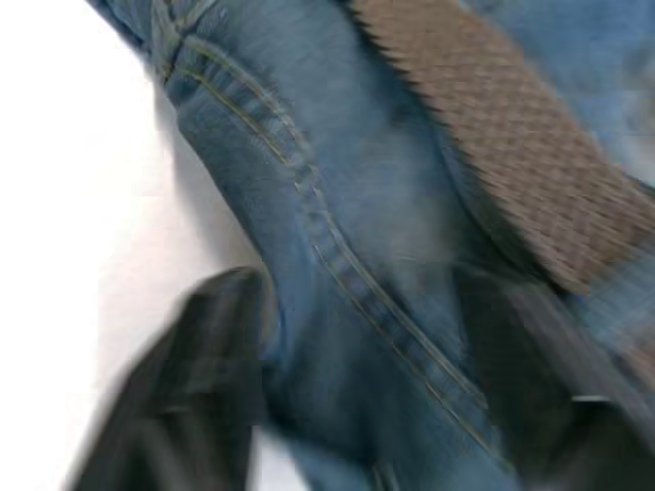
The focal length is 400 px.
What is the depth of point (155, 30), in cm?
13.4
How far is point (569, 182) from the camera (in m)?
0.092
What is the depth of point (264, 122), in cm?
11.9
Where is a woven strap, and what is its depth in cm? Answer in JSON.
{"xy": [580, 215], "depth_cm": 9.0}
